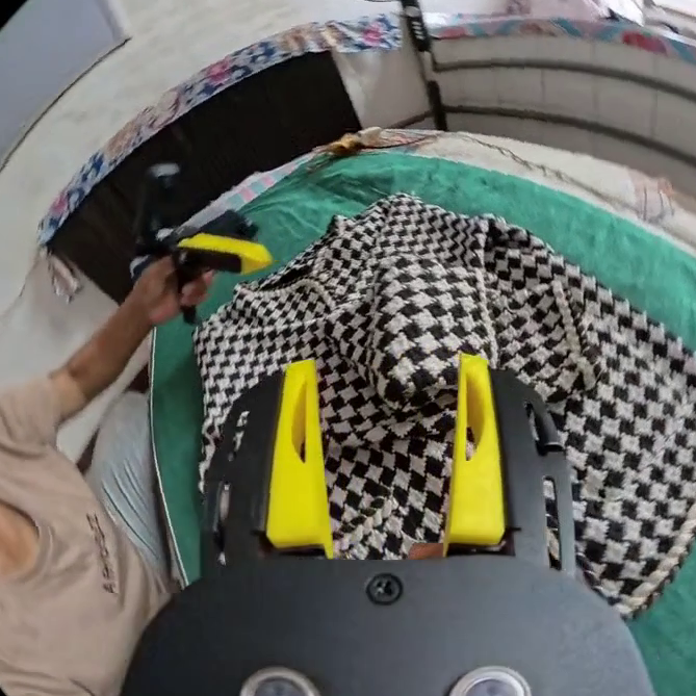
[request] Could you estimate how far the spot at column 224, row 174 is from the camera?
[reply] 1.000 meters, roughly.
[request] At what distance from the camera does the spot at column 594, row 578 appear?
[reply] Roughly 0.109 meters from the viewpoint.
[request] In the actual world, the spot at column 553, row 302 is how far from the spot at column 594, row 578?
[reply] About 0.246 meters, straight-line.
